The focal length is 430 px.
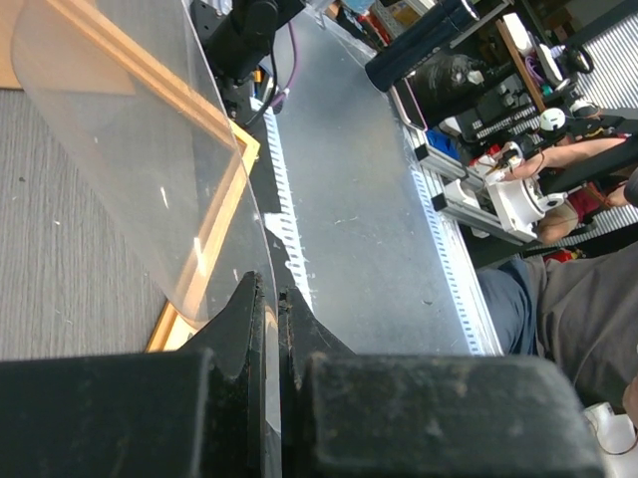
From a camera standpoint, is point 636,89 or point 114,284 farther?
point 636,89

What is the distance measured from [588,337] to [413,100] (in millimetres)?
611

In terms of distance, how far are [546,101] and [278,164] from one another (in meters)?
2.598

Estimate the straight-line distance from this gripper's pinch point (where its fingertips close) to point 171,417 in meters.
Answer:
0.114

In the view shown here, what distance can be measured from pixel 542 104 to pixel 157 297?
2.788 meters

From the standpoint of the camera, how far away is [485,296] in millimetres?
867

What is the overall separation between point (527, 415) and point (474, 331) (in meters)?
0.749

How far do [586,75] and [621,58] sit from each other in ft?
0.772

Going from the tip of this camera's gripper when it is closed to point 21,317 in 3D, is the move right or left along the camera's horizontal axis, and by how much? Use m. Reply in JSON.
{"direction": "left", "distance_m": 0.184}

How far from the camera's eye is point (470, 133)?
3604mm

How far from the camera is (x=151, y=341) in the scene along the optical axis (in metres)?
0.327

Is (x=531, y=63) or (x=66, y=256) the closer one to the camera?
(x=66, y=256)

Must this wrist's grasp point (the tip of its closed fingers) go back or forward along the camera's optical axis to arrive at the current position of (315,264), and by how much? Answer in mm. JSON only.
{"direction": "forward", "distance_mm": 361}

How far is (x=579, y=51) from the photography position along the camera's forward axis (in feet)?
11.289

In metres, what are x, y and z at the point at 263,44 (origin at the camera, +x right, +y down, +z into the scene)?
(-0.062, -0.216, 0.473)

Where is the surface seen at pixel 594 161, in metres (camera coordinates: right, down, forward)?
(0.556, -0.156, 0.912)

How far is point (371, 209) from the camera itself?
658 mm

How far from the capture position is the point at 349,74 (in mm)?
812

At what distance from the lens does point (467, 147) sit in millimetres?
3611

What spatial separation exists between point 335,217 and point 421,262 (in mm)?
194

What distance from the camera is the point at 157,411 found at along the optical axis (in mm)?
33

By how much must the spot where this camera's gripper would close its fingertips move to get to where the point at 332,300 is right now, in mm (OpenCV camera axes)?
(30, 53, 356)

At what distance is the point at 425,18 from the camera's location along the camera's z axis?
2.593 ft

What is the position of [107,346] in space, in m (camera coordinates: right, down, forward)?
(-0.156, 0.079, 0.305)

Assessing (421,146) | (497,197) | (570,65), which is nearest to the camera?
(421,146)

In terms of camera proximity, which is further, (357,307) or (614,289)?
(614,289)

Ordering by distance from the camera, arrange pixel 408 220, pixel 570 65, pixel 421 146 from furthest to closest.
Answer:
pixel 570 65 → pixel 421 146 → pixel 408 220
